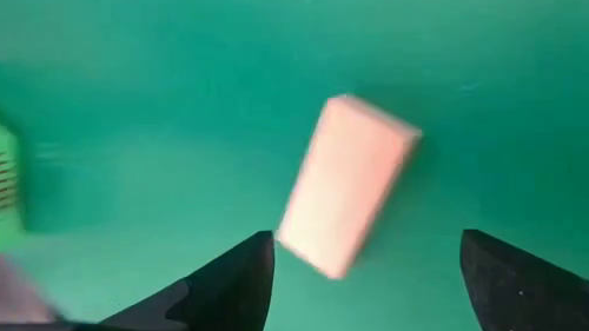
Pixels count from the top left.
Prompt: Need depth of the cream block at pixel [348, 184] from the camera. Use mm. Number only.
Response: 139

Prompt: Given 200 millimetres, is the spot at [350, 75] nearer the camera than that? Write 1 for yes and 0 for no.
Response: 1

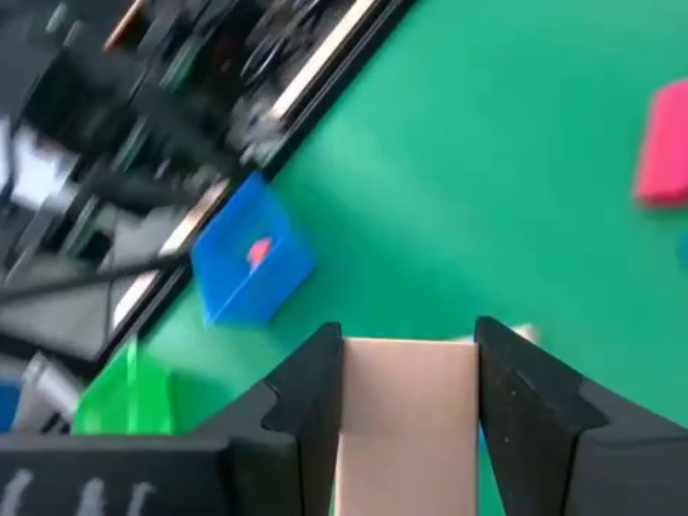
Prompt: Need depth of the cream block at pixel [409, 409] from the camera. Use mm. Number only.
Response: 92

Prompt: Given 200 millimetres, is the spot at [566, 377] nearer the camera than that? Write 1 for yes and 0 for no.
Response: 1

